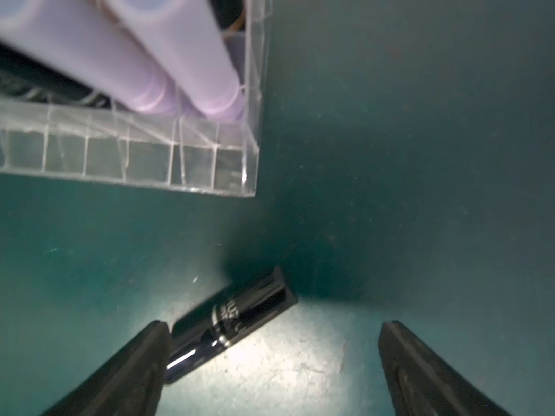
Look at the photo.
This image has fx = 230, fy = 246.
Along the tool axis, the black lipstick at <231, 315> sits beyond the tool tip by 0.02 m.
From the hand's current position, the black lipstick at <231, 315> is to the left.
